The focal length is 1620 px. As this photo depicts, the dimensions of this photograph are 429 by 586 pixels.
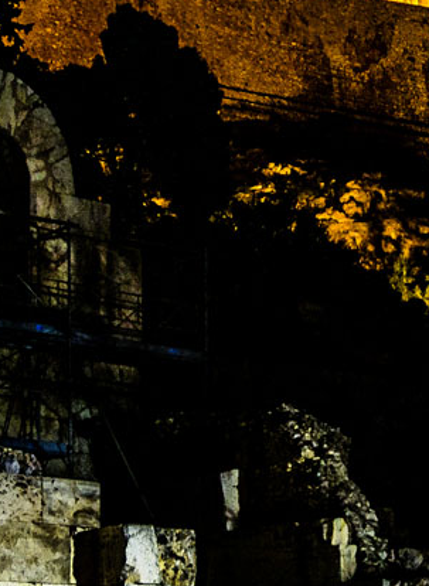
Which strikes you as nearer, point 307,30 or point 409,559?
point 409,559

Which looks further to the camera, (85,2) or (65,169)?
(85,2)

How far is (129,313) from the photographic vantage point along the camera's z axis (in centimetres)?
1813

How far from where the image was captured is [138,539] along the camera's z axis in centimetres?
1306

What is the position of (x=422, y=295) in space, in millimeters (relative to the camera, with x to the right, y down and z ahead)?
(4236, 41, 32844)

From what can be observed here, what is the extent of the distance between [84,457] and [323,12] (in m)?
33.1

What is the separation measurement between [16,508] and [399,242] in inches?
984

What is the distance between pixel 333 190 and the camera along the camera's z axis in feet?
125

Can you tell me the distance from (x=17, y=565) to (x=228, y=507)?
442 cm

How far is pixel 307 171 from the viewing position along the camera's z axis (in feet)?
131

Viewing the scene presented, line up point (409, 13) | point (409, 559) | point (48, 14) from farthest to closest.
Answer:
point (409, 13) → point (48, 14) → point (409, 559)

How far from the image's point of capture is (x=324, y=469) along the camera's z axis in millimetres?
16341

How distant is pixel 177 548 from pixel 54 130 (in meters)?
5.98

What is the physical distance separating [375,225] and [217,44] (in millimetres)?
10499

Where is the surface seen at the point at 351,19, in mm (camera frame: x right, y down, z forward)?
(4133, -8237, 48836)

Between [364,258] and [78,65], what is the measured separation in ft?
30.7

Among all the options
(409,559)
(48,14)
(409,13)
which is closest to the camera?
(409,559)

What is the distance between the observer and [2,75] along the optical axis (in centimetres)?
1777

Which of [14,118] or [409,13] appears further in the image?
[409,13]

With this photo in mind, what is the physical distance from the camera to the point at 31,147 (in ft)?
57.8

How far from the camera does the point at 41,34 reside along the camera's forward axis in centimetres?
4245

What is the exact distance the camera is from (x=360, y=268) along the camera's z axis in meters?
32.9

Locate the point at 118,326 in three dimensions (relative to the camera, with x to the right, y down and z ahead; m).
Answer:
(-1.05, 0.36, 17.73)
